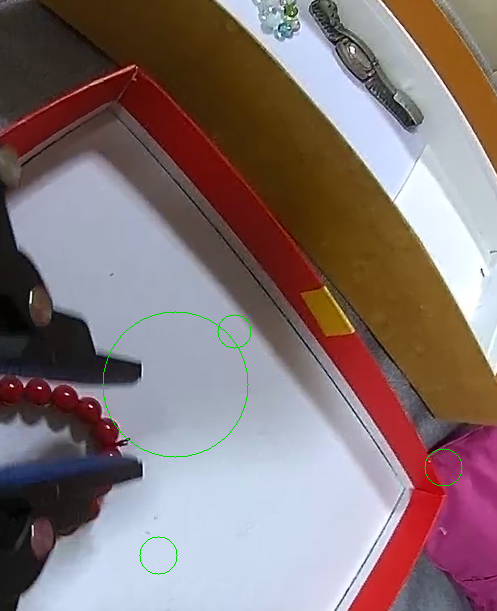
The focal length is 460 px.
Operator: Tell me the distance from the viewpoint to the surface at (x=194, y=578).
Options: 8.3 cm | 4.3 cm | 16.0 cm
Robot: 16.0 cm
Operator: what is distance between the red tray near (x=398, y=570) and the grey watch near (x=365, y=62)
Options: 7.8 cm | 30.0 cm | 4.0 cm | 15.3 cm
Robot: 30.0 cm
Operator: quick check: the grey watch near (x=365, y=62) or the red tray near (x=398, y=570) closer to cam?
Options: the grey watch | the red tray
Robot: the red tray
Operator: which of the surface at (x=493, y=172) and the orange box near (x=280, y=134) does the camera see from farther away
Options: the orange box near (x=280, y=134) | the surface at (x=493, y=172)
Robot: the surface at (x=493, y=172)
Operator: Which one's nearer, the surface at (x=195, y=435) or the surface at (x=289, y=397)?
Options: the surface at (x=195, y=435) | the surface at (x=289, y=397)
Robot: the surface at (x=195, y=435)
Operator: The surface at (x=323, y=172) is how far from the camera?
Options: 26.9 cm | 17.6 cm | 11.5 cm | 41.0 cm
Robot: 17.6 cm
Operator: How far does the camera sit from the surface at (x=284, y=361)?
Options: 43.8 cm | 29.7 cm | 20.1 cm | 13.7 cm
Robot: 20.1 cm
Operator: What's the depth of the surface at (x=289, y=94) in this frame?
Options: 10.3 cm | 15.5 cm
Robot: 15.5 cm
